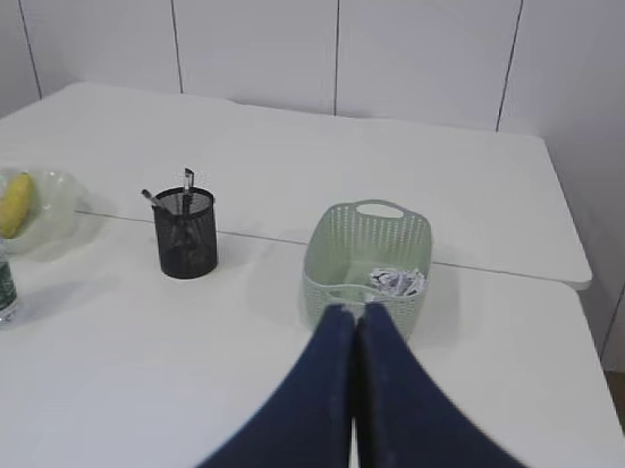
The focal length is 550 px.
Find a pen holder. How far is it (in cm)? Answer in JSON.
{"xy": [185, 228], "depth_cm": 74.0}
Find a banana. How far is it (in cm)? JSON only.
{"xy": [10, 213], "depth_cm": 84.7}
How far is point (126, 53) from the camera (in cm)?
145.5
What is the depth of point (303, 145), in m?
1.22
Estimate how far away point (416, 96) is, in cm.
130.4
